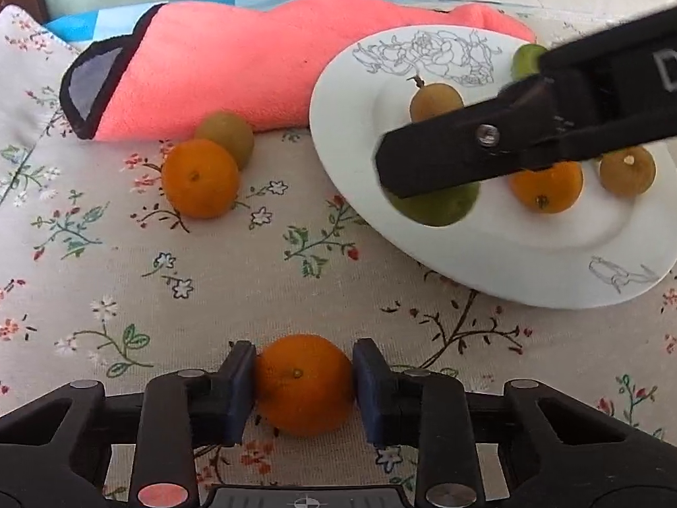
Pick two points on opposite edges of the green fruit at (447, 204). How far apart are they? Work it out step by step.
Actual size ≈ 2.3 cm
Edge pixels: (398, 210), (475, 202)
Apparent size = √((475 - 398)² + (210 - 202)²) = 77 px
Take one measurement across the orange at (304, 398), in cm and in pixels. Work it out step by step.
Actual size ≈ 3.1 cm
Edge pixels: (304, 334), (304, 436)
Apparent size = 436 - 334 = 102 px
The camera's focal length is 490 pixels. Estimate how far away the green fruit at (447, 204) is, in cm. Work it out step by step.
Depth = focal length × actual size / apparent size = 490 × 2.3 / 77 = 14.6 cm
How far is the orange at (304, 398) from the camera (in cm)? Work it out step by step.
Depth = focal length × actual size / apparent size = 490 × 3.1 / 102 = 14.9 cm
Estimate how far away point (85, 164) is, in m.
0.237
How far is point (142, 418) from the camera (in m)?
0.084
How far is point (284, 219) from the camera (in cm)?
21.3
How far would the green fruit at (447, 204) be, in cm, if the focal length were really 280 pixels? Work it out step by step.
Depth = focal length × actual size / apparent size = 280 × 2.3 / 77 = 8.4 cm
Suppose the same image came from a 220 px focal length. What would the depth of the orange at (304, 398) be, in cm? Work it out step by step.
Depth = focal length × actual size / apparent size = 220 × 3.1 / 102 = 6.7 cm
